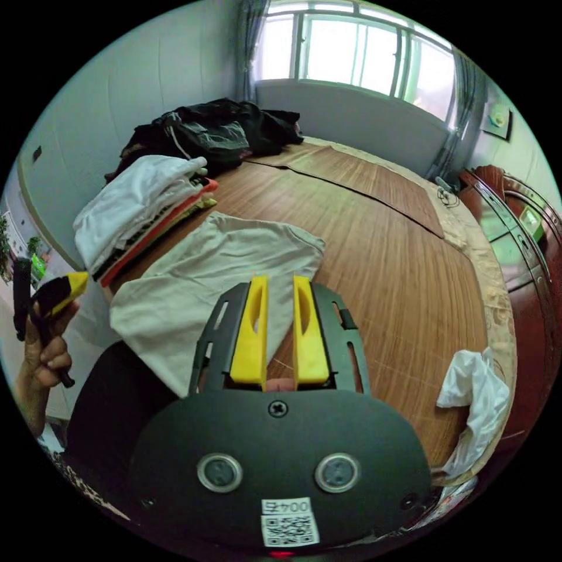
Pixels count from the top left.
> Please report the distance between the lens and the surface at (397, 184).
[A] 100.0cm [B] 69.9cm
[B] 69.9cm
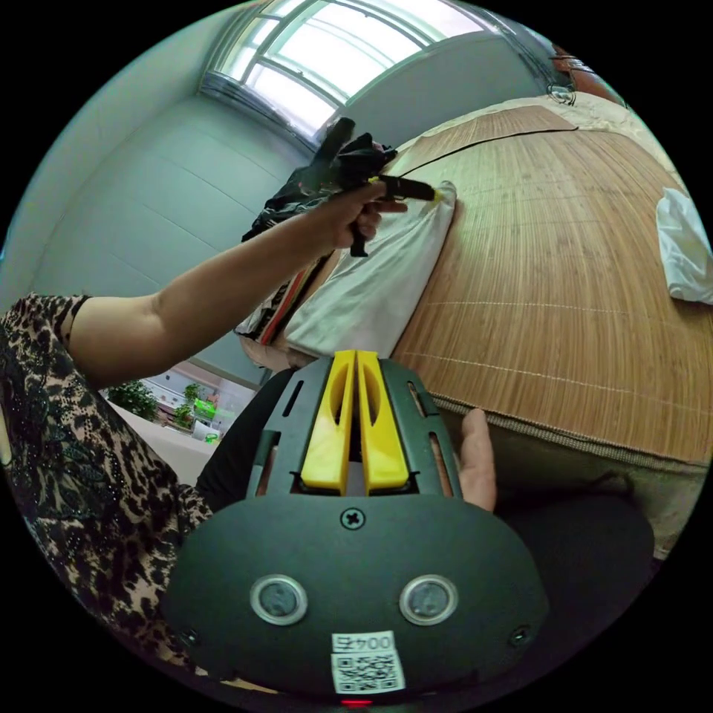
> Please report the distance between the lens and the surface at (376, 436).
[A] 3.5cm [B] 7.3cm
[B] 7.3cm
